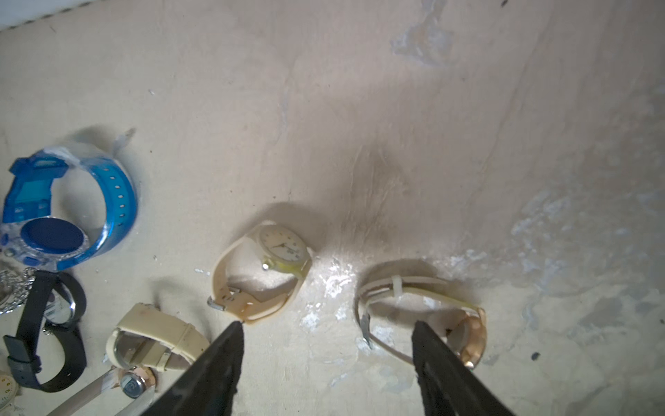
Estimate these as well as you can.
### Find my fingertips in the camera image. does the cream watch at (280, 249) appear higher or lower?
Higher

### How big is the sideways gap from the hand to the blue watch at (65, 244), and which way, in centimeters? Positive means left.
18.4

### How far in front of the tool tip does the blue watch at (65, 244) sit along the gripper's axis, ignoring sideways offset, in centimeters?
7.0

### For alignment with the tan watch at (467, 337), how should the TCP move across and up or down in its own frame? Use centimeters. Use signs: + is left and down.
-7.7, 3.1

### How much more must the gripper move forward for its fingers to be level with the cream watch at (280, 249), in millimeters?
46

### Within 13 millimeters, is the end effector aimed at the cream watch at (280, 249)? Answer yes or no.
No

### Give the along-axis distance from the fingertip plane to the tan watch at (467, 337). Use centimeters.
2.4

